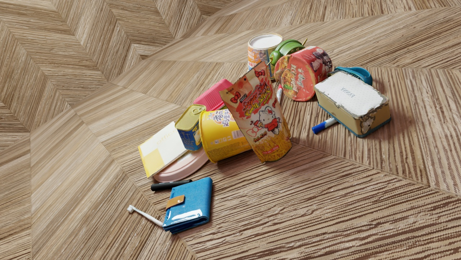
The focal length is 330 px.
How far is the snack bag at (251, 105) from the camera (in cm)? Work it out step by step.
Edges: (241, 77), (286, 153)
Real size ≈ 19.8 cm
Apparent size = √((286 − 241)² + (153 − 77)²) = 88 px
Distance = focal length × real size / apparent size = 330 × 19.8 / 88 = 74.2 cm
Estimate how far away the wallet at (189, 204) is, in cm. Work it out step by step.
Edges: (210, 178), (164, 229)
Real size ≈ 15.6 cm
Apparent size = √((210 − 164)² + (229 − 178)²) = 69 px
Distance = focal length × real size / apparent size = 330 × 15.6 / 69 = 74.6 cm
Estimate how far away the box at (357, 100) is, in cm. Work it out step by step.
Edges: (325, 79), (383, 125)
Real size ≈ 16.5 cm
Apparent size = √((383 − 325)² + (125 − 79)²) = 74 px
Distance = focal length × real size / apparent size = 330 × 16.5 / 74 = 73.6 cm
